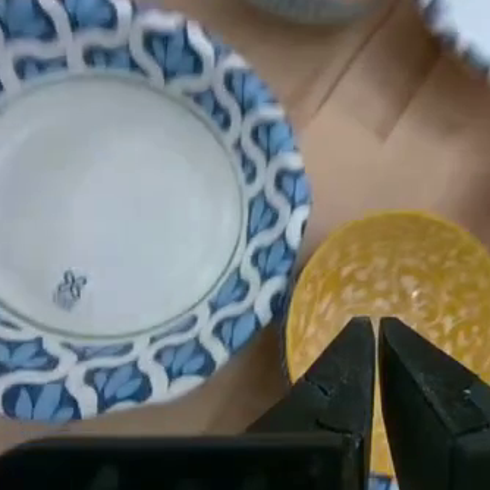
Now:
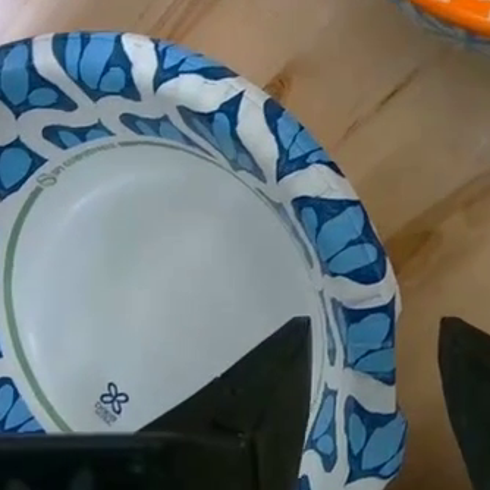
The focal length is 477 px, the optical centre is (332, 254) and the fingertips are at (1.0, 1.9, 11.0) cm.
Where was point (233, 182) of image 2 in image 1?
[170, 107]
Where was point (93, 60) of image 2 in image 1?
out of view
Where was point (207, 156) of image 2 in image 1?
[142, 82]
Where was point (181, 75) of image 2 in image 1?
[150, 8]
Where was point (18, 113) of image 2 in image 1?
[7, 40]
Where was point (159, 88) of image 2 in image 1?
[136, 17]
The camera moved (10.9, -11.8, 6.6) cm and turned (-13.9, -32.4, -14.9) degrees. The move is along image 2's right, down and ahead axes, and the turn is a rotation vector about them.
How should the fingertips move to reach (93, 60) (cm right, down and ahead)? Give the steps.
Same point in image 1: out of view, so can't triangulate
Depth ≈ 12.6 cm
Right of the camera = (x − centre x) × depth / focal length = (93 − 332) × 12.6 / 477 = -6.3 cm
Down from the camera = (y − centre y) × depth / focal length = (60 − 254) × 12.6 / 477 = -5.1 cm
Offset = (right, down, depth) − fingertips = (-6.3, -5.1, 12.6) − (1.0, 1.9, 11.0) = (-7.3, -7.0, 1.6) cm
Between the fingers? no
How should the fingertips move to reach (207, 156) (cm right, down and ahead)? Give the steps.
Same point in image 1: (142, 82)
Lens distortion: small
Without the rotation = (142, 82) rotated by (13.9, 32.4, 14.9) degrees = (486, -69)
Shift in x = 486 − 207 = 279 px
Pixels from centre = 486 − 332 = 154 px
Depth = (focal length × move right − pixels from centre × move ahead) / shift = (477 × 10.9 − 154 × 6.6) / 279 = (5199.3 − 1016.4) / 279 = 4182.9 / 279 = 15.0 cm
Right of the camera = (x − centre x) × depth / focal length = (207 − 332) × 15.0 / 477 = -3.9 cm
Down from the camera = (y − centre y) × depth / focal length = (156 − 254) × 15.0 / 477 = -3.1 cm
Offset = (right, down, depth) − fingertips = (-3.9, -3.1, 15.0) − (1.0, 1.9, 11.0) = (-4.9, -5.0, 4.0) cm
Between the fingers? no
